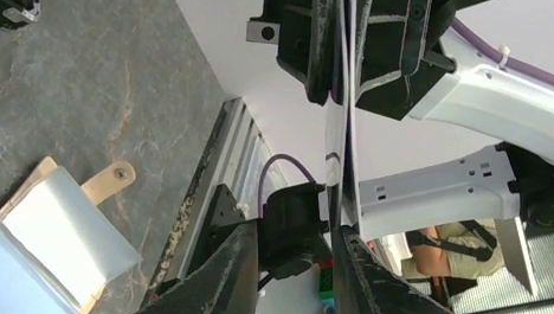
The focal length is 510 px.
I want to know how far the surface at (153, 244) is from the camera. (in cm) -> The depth is 50.5 centimeters.
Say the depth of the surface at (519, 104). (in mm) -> Depth: 378 millimeters.
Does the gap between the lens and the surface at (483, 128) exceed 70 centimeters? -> No.
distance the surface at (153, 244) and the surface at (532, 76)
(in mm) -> 369 millimeters or so.
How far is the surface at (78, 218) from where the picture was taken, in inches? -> Estimated at 14.6 inches.
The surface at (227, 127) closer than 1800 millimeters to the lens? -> Yes.
